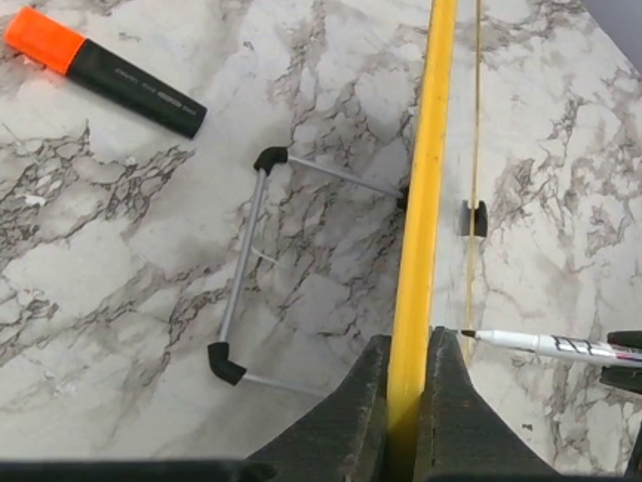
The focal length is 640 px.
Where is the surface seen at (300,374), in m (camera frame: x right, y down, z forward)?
(-0.010, 0.077, 0.374)

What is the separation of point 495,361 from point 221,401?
0.197m

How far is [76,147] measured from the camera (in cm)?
37.6

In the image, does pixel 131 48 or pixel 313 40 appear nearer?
pixel 131 48

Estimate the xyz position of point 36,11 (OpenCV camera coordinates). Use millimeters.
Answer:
(-149, -123, 381)

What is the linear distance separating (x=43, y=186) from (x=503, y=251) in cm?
31.3

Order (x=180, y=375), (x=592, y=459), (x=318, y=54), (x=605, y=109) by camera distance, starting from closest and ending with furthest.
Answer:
(x=180, y=375) → (x=592, y=459) → (x=318, y=54) → (x=605, y=109)

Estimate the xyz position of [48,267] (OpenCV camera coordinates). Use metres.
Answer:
(-0.130, 0.014, 0.342)

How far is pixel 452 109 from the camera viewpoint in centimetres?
53.6

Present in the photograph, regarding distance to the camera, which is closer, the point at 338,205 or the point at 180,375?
the point at 180,375

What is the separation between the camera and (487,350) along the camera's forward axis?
439 mm

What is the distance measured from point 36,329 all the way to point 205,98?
0.177 m

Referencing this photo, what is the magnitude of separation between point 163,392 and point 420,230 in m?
0.247

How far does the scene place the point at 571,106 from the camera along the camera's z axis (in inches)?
24.78

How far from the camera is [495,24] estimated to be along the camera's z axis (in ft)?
2.057

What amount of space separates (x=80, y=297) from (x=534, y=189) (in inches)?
14.62

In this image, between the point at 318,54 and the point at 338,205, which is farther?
the point at 318,54

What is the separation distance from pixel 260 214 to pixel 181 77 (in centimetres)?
10.0

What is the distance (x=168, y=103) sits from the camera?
395 millimetres

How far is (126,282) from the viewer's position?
355mm

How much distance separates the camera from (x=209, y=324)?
364 mm

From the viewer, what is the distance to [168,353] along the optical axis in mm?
347

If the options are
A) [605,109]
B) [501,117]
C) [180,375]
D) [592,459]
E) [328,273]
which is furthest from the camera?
[605,109]
